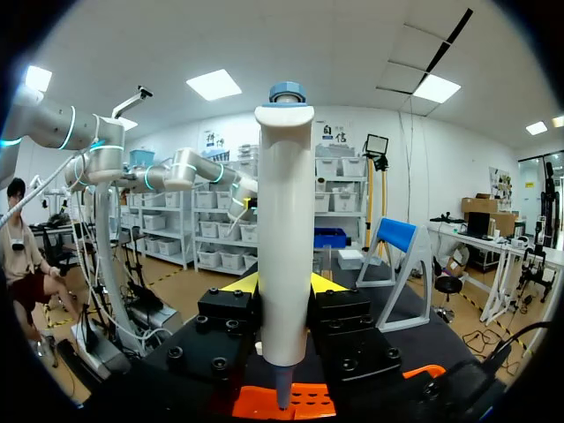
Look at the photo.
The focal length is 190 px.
The surface at x=245, y=168 and the pipette @ x=285, y=247 are 7.7 ft apart.
The camera is separated from the pipette @ x=285, y=247 by 0.3 ft.
As far as I can tell, the surface at x=404, y=236 is 1.3 ft from the camera.
The depth of the surface at x=364, y=204 is 7.9 ft.
The depth of the surface at x=373, y=95 is 6.8 ft.
In this image, the depth of the surface at x=363, y=291 is roughly 1.9 ft.
The estimated distance from the surface at x=363, y=291 to the surface at x=404, y=236 is 1.0 ft.
The distance from the camera to the surface at x=140, y=126 is 9.4 ft.
